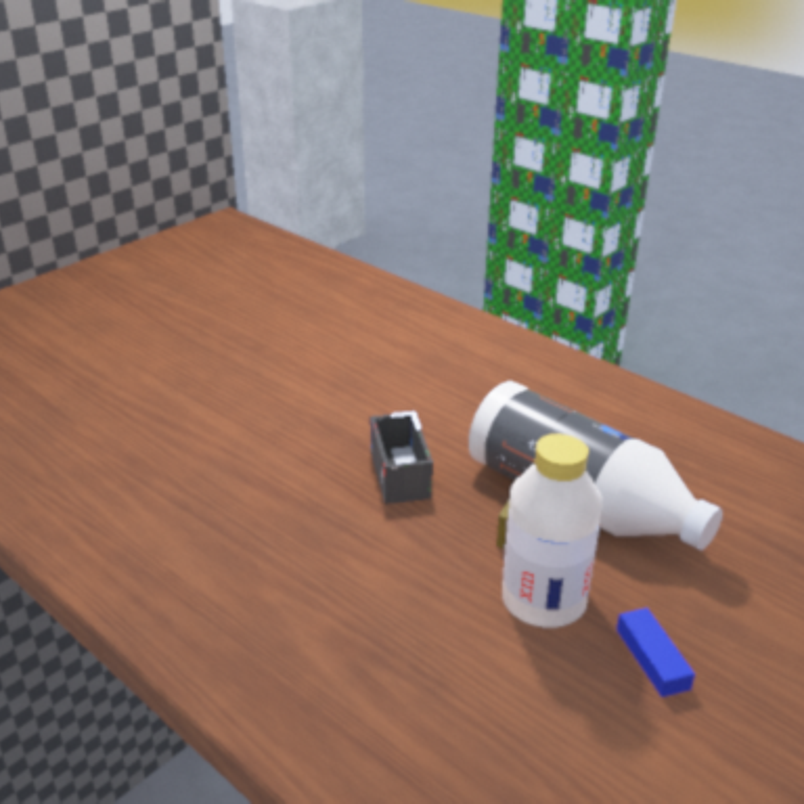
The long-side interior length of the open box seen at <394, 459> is 60 millimeters.
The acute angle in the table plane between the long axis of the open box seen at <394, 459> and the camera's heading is 11 degrees.
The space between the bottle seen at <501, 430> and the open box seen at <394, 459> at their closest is 32 millimeters.
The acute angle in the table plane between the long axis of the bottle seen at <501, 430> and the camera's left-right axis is 43 degrees.
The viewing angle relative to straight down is 57 degrees.
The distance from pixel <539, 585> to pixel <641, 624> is 67 millimeters.
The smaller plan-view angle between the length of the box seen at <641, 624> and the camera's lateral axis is 73 degrees.
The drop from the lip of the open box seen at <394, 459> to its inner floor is 31 millimeters.
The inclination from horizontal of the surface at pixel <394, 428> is 89 degrees.
